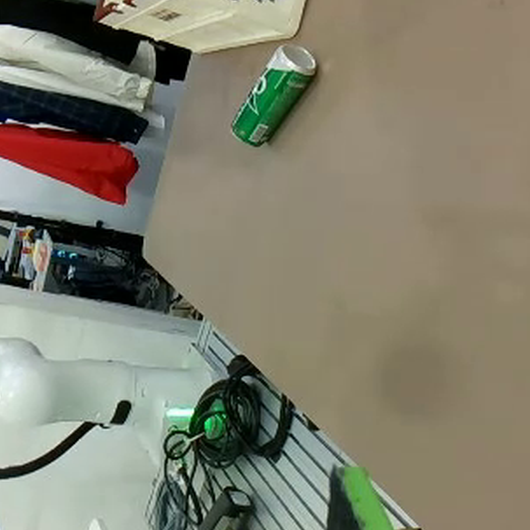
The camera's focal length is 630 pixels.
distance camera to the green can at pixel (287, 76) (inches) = 27
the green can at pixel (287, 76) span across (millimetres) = 52
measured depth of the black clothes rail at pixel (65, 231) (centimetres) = 314
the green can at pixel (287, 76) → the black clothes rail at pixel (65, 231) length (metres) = 2.55
